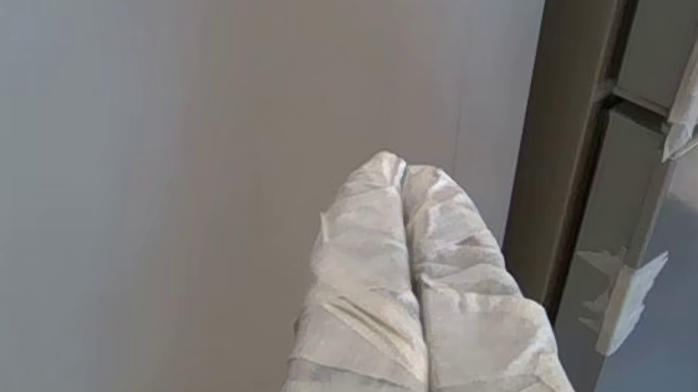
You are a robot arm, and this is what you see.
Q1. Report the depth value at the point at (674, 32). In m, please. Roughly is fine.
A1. 0.47 m

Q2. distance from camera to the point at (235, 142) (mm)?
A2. 378 mm

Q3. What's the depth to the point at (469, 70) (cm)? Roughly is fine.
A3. 47 cm

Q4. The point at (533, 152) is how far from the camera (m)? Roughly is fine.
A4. 0.59 m

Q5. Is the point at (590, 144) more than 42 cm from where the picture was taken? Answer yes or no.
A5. yes

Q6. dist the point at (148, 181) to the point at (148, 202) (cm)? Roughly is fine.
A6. 1 cm

